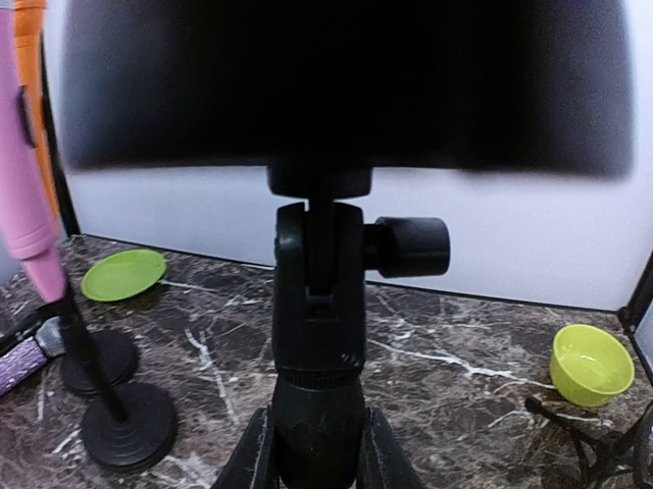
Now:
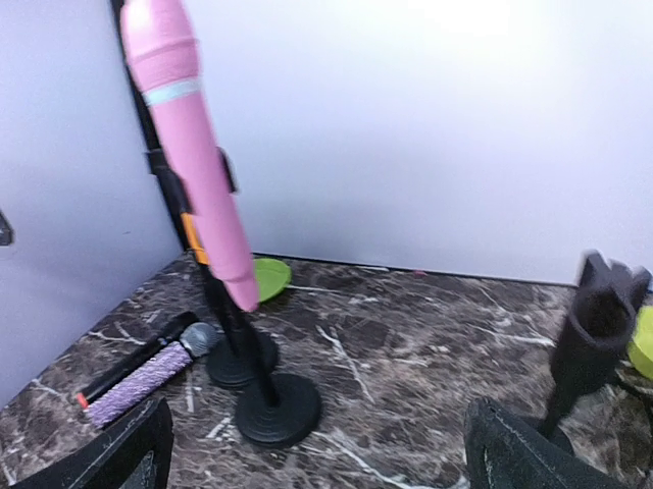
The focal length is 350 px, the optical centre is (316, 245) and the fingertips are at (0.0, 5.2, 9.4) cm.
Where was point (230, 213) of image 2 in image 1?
[20, 171]
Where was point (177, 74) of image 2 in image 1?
out of view
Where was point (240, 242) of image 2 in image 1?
[32, 210]
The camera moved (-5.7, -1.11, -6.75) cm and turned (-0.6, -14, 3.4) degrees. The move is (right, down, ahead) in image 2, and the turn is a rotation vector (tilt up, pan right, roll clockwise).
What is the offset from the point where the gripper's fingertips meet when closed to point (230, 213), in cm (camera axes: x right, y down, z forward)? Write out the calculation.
In image 1: (20, 171)
Lens distortion: too large to triangulate
Depth by eye ≈ 23.1 cm
Right of the camera ≈ -5.9 cm
Down from the camera ≈ -2.2 cm
From the fingertips = (right, down, depth) − fingertips = (-5.9, -2.2, 23.1) − (0.0, 5.2, 9.4) = (-5.9, -7.4, 13.7) cm
Would closing now pinch that exact spot? no
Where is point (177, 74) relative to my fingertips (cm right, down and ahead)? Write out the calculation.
In image 1: out of view, so can't triangulate
Depth by eye ≈ 17.7 cm
Right of the camera ≈ -8.2 cm
Down from the camera ≈ -10.0 cm
From the fingertips = (right, down, depth) − fingertips = (-8.2, -10.0, 17.7) − (0.0, 5.2, 9.4) = (-8.2, -15.2, 8.3) cm
Would closing now pinch that exact spot? no
